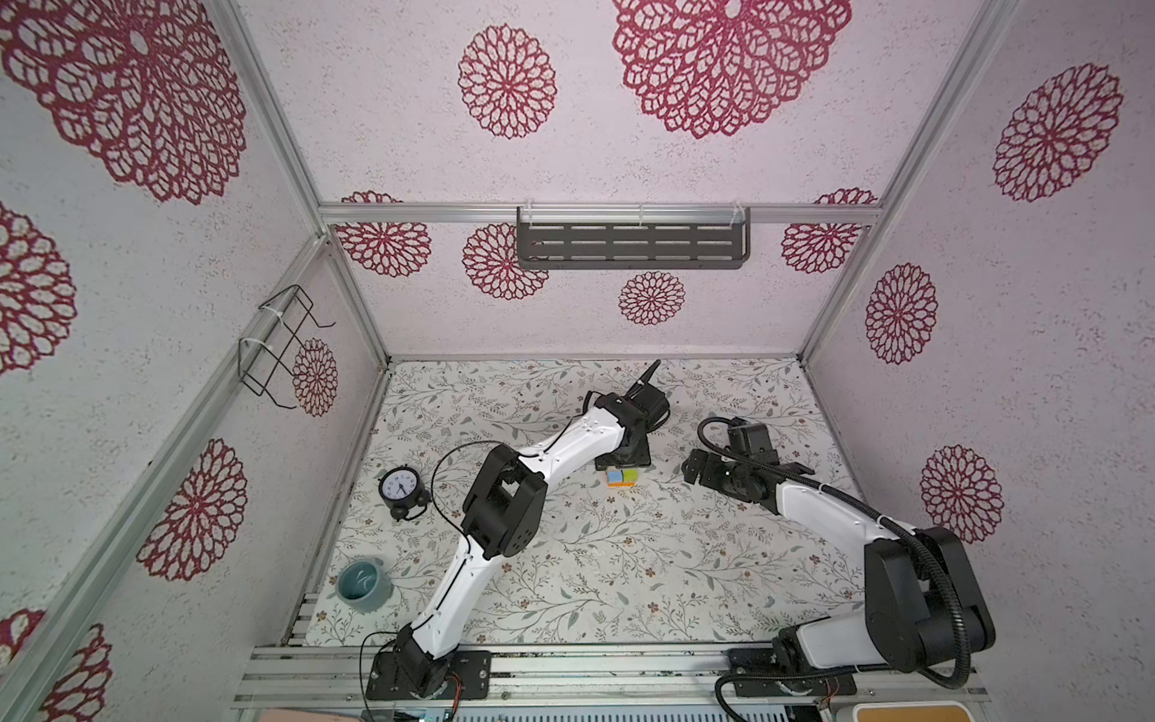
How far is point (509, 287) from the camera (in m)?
1.11
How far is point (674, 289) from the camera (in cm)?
113.0
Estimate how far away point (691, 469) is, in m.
0.85
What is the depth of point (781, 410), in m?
1.13
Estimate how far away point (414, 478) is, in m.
0.96
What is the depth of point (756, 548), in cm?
90.1
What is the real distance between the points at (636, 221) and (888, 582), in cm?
78.3
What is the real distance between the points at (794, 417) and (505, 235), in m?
0.82
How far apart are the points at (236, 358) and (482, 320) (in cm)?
57.8
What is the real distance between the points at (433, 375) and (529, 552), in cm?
55.9
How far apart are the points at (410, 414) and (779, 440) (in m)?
0.90
